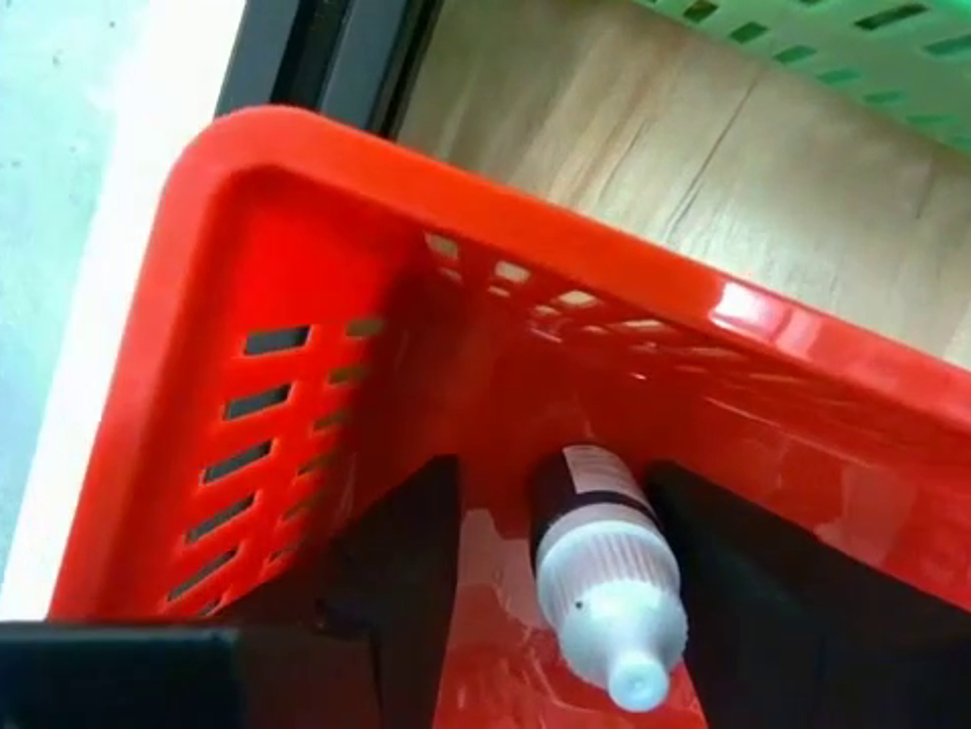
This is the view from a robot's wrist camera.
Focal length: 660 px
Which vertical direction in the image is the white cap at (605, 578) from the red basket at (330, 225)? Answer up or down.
down

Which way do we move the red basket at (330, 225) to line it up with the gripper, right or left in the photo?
right

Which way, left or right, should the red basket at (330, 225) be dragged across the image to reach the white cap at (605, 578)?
right

